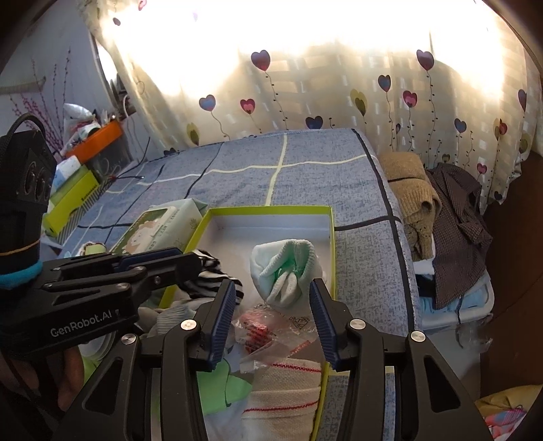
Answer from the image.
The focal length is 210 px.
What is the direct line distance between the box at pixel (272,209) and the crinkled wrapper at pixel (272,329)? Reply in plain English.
They're about 14.2 cm apart.

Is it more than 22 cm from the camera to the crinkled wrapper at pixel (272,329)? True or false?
false

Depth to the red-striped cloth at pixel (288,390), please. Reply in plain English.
Around 9.5 cm.

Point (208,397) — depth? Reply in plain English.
It's 12.2 cm away.

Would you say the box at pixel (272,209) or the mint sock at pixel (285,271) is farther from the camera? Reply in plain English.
It's the box.

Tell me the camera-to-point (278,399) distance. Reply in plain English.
Roughly 9.1 cm from the viewpoint.

